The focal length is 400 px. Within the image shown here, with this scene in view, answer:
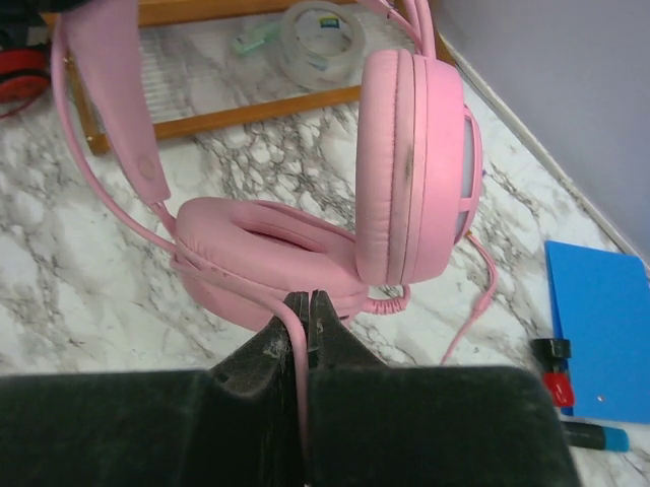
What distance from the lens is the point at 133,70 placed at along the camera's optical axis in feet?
0.671

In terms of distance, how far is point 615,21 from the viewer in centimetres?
45.1

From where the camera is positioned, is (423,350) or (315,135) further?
(315,135)

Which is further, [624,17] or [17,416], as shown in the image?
[624,17]

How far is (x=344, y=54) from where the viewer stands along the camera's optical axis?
1.645 ft

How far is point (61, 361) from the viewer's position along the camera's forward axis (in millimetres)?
387

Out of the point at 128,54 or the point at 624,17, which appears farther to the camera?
the point at 624,17

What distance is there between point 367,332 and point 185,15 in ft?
1.560

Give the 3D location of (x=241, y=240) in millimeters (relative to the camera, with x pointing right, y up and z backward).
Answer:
(-43, 3, -195)

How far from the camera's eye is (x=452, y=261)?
0.513 meters

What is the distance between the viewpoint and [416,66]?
0.549 feet

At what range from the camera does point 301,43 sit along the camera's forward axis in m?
0.505

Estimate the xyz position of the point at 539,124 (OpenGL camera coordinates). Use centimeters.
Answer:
(32.0, 18.5, -59.6)

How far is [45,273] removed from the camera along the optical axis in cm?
40.9

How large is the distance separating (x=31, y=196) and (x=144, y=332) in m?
0.197

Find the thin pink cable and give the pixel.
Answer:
(297, 340)

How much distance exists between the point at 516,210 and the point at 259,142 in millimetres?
367

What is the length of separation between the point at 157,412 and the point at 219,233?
17.0 cm
